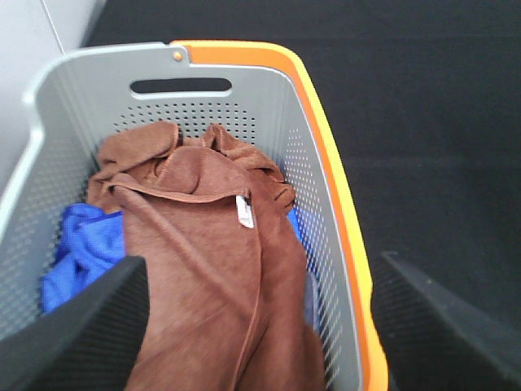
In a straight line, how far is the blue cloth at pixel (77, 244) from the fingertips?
approximately 32.1 cm
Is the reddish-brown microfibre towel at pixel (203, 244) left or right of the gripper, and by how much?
5.1 cm to the left
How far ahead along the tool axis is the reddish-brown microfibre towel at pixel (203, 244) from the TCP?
approximately 24.2 cm
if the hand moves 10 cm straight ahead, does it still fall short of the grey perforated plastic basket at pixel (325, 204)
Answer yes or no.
yes
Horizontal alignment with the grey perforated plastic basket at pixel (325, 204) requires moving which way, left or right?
right
